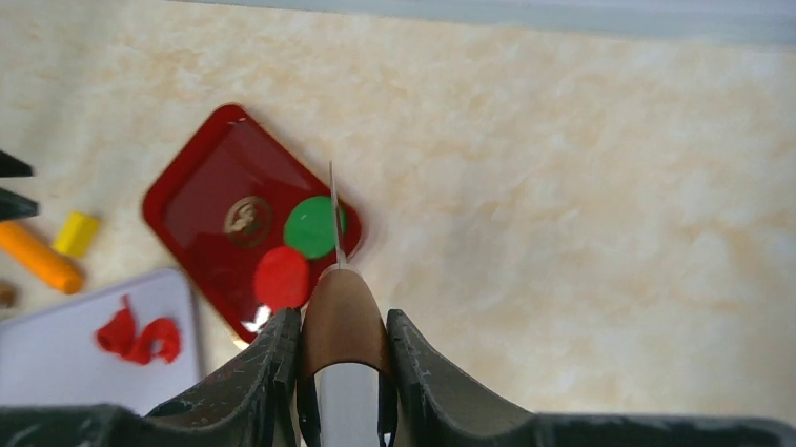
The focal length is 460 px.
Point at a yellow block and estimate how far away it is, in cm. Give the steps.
Location: (81, 226)
Edges: (66, 255), (85, 215)
Apparent size = √((85 - 66)² + (255 - 215)²) = 44 px
Actual size ≈ 5.1 cm
Distance from the camera = focal length × actual size / apparent size = 460 × 5.1 / 44 = 53.3 cm
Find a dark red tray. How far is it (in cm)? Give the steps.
Location: (232, 174)
Edges: (188, 275), (295, 158)
Apparent size = √((295 - 188)² + (275 - 158)²) = 159 px
Actual size ≈ 16.7 cm
Distance from the camera = focal length × actual size / apparent size = 460 × 16.7 / 159 = 48.3 cm
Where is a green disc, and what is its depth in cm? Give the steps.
Location: (310, 231)
Edges: (309, 198), (309, 258)
Apparent size = 258 - 198 = 60 px
Actual size ≈ 6.0 cm
Distance from the camera = focal length × actual size / apparent size = 460 × 6.0 / 60 = 46.0 cm
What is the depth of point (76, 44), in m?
0.64
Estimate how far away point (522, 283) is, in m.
0.37
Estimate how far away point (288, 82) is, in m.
0.50
